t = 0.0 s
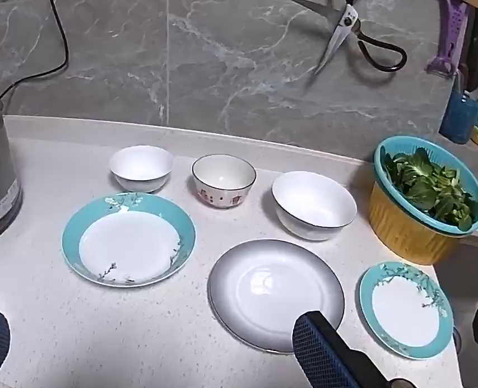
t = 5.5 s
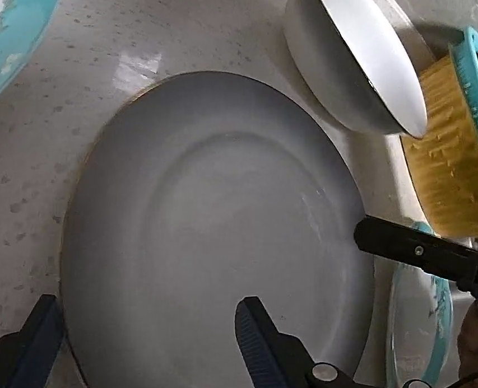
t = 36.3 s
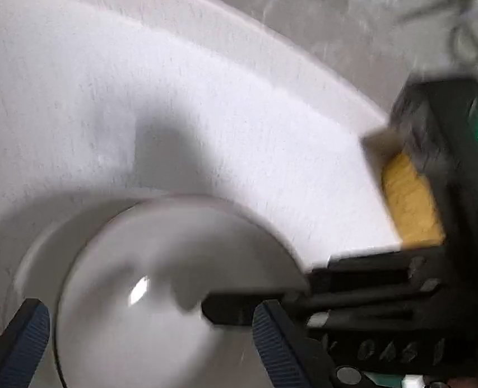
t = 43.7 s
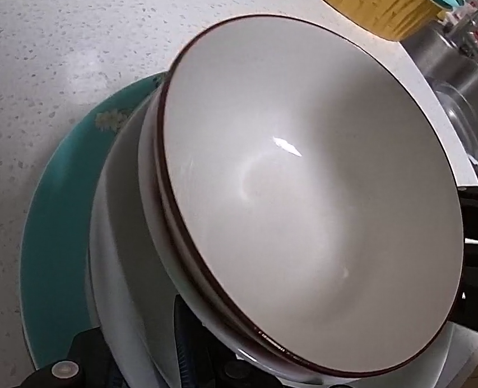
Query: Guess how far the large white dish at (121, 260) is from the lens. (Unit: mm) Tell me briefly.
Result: 95 mm from the camera.
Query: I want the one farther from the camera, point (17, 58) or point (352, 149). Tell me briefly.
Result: Point (17, 58) is further away.
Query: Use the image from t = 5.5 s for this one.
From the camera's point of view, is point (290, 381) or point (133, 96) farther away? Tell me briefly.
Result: Point (133, 96), it's more distant.
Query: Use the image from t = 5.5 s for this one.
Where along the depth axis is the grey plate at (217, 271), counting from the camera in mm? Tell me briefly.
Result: Its depth is about 174 mm.
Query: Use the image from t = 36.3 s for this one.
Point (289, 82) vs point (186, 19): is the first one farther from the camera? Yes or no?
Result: yes
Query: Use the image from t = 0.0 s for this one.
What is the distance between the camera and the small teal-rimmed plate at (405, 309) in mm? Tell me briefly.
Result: Around 517 mm.
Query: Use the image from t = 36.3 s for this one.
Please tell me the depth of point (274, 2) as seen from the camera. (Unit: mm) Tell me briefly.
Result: About 444 mm from the camera.
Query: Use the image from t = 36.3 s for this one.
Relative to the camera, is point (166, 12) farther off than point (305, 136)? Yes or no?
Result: no
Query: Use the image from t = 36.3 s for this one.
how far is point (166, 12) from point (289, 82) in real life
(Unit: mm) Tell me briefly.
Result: It's about 234 mm.
